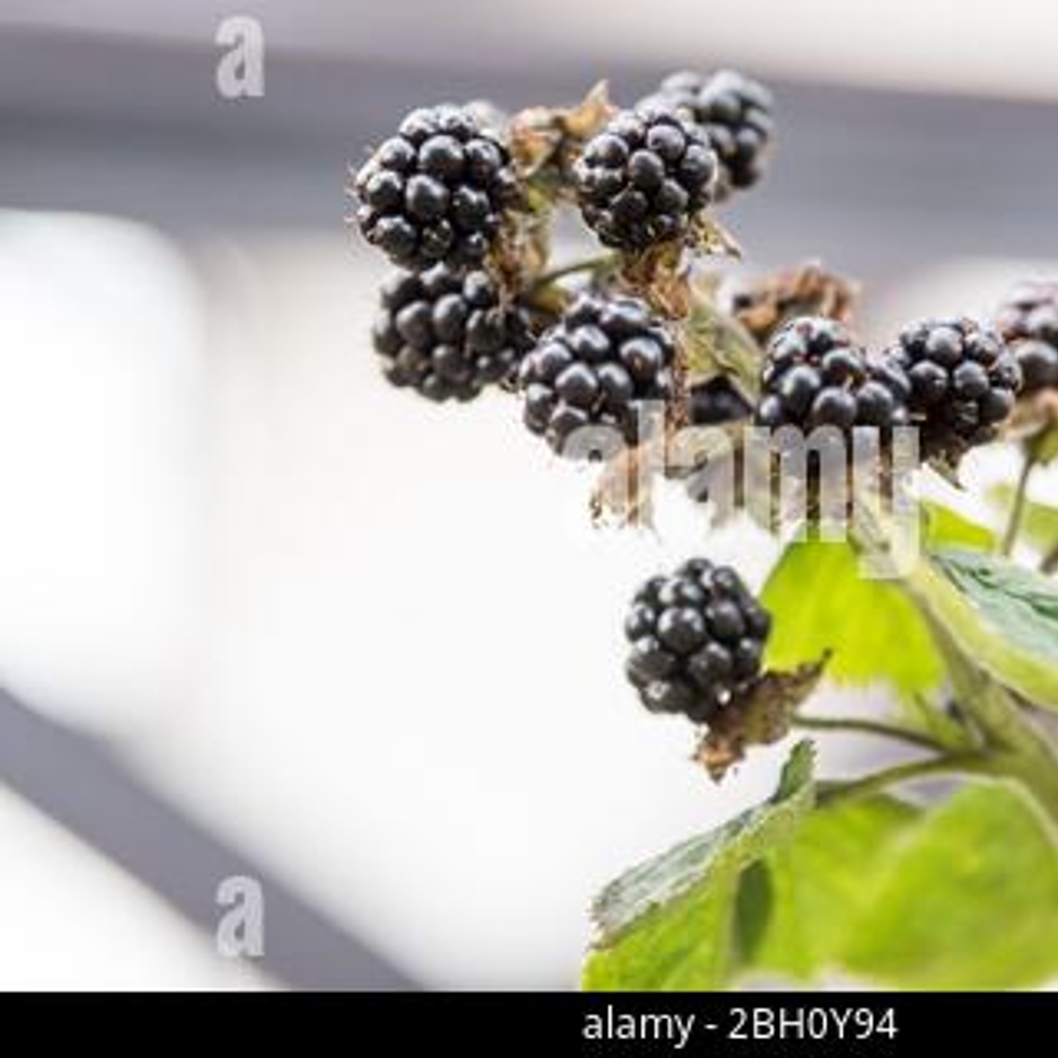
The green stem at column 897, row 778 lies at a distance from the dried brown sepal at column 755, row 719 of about 2 centimetres.
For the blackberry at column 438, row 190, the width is 2 centimetres.
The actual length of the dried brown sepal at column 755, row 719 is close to 2 centimetres.
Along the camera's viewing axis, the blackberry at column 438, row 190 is 38 centimetres out.
